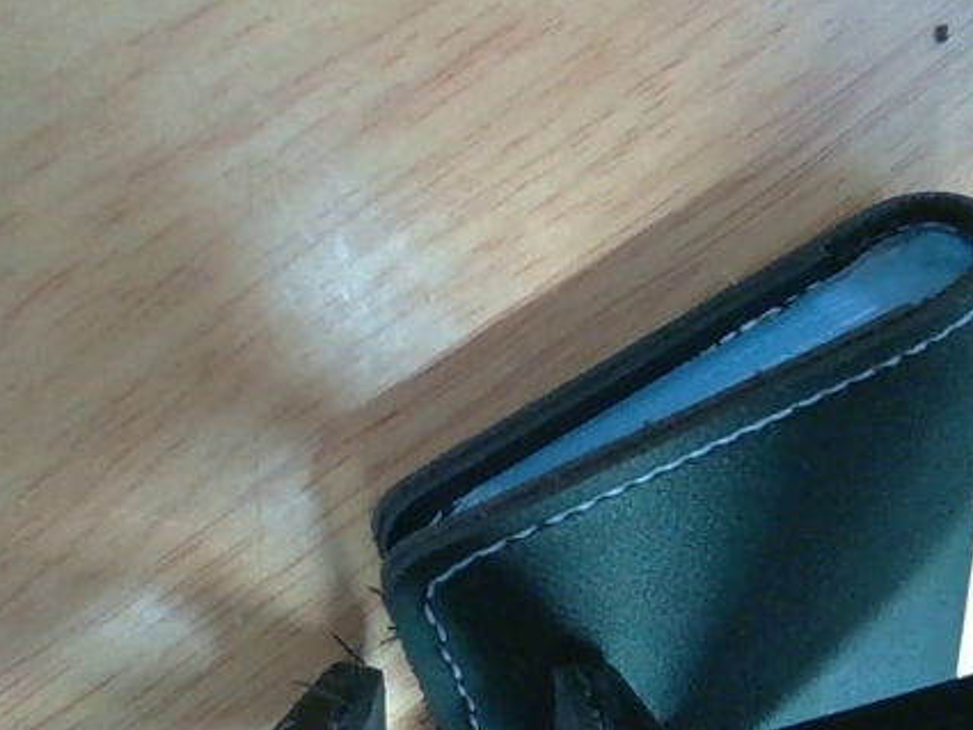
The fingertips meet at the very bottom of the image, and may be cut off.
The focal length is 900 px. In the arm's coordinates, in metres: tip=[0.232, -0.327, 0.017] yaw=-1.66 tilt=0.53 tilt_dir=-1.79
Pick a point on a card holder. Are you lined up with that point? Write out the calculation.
Card holder: pixel (770, 516)
Where the gripper would land: (468, 711)
Gap right in the image ~ 0.029 m
Gap up in the image ~ 0.021 m
Image right, in the arm's axes = (cos(yaw), sin(yaw)) = (cos(-1.66), sin(-1.66)) = (-0.089, -0.996)
Image up, in the arm's axes = (-sin(yaw), cos(yaw)) = (0.996, -0.089)
Move = gap right * image right + gap up * image up = 0.029 * (-0.089, -0.996) + 0.021 * (0.996, -0.089) = (0.018, -0.031) m
Target = tip + move = (0.232, -0.327) + (0.018, -0.031) = (0.250, -0.358) m
Distance to move = sqrt(0.018**2 + (-0.031)**2) = 0.036 m
Lined up (within 0.02 m)? 0.036 >= 0.02, so no
